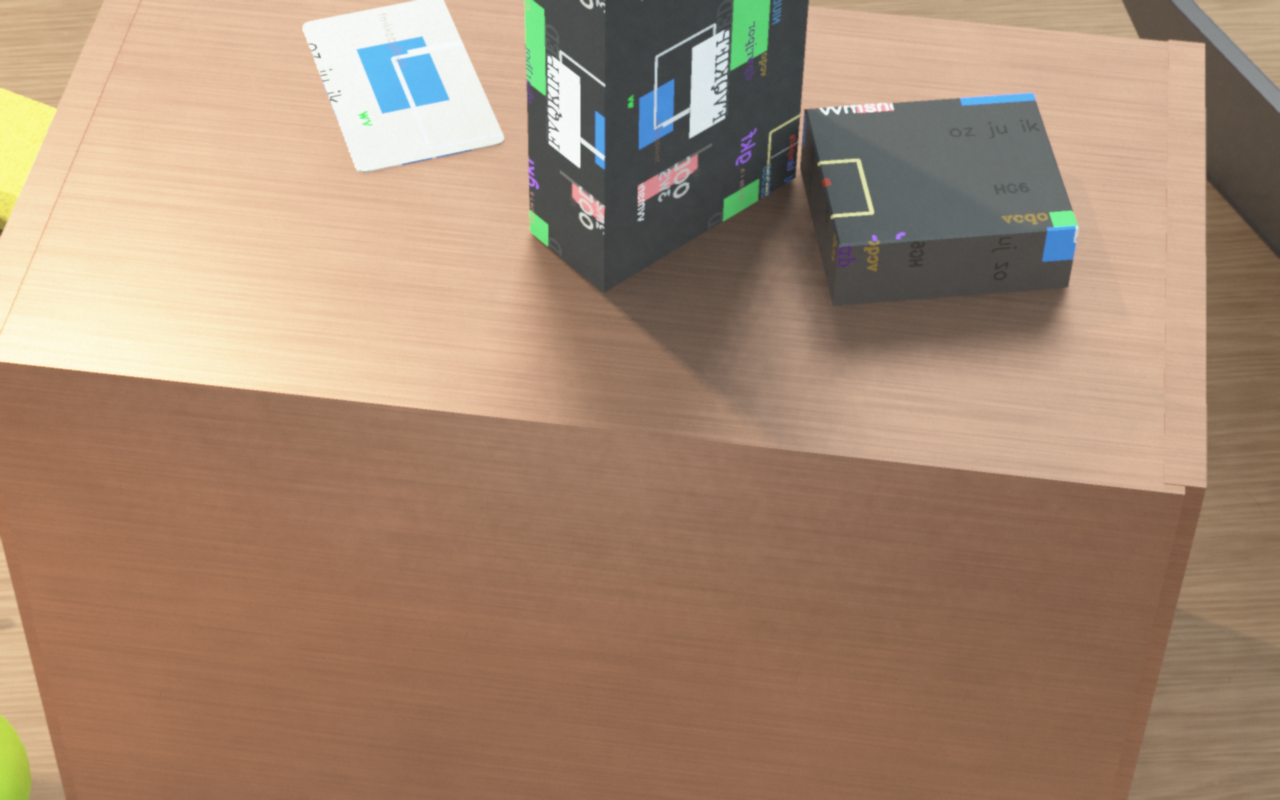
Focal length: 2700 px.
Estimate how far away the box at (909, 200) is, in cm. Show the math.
Actual size ≈ 8.6 cm
Endpoints: (809, 208), (1065, 188)
Size in pixels = √((1065 − 809)² + (208 − 188)²) = 257 px
Depth = focal length × actual size ÷ size in pixels = 2700 × 8.6 ÷ 257 = 90.4 cm
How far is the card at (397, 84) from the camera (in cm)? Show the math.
Actual size ≈ 5.4 cm
Endpoints: (334, 109), (468, 58)
Size in pixels = √((468 − 334)² + (109 − 58)²) = 143 px
Depth = focal length × actual size ÷ size in pixels = 2700 × 5.4 ÷ 143 = 102.0 cm
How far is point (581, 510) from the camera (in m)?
0.899
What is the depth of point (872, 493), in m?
0.872
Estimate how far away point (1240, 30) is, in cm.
149.7
